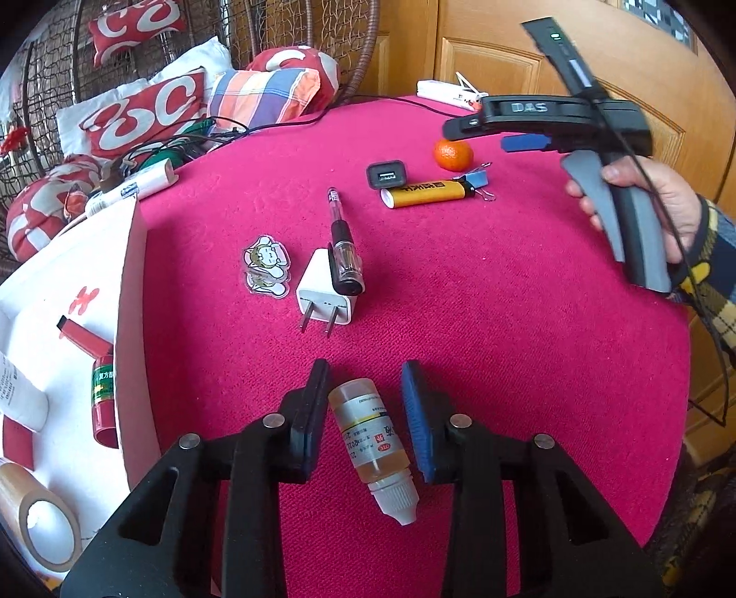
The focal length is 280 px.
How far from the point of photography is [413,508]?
8.4cm

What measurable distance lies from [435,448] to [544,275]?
158mm

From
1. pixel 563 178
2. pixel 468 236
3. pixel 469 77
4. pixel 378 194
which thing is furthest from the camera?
pixel 469 77

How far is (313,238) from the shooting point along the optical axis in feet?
0.614

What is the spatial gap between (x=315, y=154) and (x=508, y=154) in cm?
25.0

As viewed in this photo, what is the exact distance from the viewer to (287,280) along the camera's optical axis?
16.0 centimetres

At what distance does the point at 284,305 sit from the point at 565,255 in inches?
8.29

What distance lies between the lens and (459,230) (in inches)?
7.67

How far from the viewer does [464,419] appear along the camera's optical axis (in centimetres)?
7.6

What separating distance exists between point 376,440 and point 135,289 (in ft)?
0.544

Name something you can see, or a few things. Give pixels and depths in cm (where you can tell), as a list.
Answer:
- blue binder clip (476, 180): 22.7 cm
- pen (342, 243): 13.0 cm
- white box (123, 294): 11.2 cm
- cartoon charm (267, 264): 15.2 cm
- yellow lighter (427, 192): 20.6 cm
- white plug adapter (324, 287)

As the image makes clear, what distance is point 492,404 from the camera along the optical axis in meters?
0.117

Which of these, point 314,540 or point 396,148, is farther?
point 396,148

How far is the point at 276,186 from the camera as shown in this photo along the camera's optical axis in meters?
0.237

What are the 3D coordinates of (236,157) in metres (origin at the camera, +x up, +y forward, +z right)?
(0.179, 0.293, -0.158)

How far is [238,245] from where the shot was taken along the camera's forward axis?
0.608ft

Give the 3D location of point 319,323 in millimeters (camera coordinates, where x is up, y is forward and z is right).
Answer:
(-12, 145, -23)

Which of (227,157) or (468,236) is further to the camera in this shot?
(227,157)
